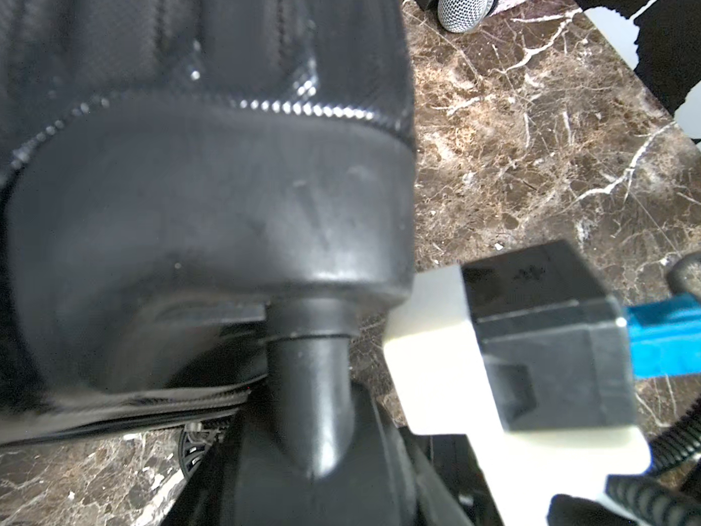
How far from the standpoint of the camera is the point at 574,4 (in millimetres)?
486

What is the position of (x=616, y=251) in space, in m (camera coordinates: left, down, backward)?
(-0.263, -0.011, -0.378)

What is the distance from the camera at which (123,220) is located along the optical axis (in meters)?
0.045

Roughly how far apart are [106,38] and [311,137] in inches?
1.28

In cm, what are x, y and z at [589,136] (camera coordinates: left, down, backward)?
(-26.4, -13.3, -41.9)

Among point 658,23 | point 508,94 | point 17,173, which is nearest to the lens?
point 17,173

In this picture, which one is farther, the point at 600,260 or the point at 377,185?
the point at 600,260

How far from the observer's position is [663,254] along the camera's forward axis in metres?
0.396

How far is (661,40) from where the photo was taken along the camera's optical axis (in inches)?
19.41

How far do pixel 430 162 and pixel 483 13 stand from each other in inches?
7.35

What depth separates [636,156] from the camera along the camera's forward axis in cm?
43.0

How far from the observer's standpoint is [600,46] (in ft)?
1.552

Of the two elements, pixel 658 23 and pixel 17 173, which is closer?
pixel 17 173

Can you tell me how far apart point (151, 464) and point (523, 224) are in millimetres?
367

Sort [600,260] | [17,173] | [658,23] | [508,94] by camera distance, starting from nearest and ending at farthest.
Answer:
[17,173], [600,260], [508,94], [658,23]

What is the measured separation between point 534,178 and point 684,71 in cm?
29.9

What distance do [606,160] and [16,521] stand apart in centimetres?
58.9

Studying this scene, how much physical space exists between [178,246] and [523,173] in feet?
1.286

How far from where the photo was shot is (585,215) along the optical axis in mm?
381

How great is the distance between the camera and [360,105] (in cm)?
5.4

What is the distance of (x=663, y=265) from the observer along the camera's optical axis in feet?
1.282

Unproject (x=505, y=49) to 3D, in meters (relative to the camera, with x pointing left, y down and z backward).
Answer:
(-0.176, -0.232, -0.421)

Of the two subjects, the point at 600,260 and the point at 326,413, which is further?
the point at 600,260
